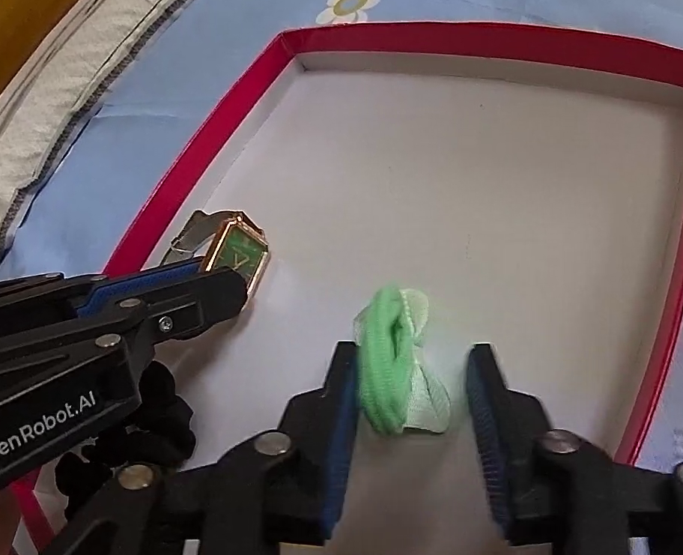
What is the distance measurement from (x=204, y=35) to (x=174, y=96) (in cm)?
7.5

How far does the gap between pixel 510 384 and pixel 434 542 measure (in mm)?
51

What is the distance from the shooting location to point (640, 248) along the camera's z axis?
0.396 ft

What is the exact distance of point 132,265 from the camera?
207 millimetres

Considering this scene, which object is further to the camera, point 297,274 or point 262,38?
point 262,38

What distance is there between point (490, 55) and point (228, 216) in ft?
0.426

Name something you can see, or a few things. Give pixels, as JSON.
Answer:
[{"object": "green hair tie", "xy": [398, 383]}]

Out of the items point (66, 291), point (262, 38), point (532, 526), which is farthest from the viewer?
point (262, 38)

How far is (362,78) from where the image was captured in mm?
216

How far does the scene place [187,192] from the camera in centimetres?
22.0

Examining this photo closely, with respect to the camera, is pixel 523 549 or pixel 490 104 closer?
pixel 523 549

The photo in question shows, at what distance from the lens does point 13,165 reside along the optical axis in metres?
0.377

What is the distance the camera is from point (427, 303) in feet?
0.486

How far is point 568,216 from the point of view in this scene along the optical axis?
0.137 meters

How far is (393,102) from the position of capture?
0.650 feet

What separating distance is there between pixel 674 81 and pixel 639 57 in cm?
1.6

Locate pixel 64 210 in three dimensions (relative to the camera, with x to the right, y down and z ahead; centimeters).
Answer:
(-23.4, -5.0, 33.3)

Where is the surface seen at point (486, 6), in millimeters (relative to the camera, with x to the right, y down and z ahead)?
(71, -140, 200)
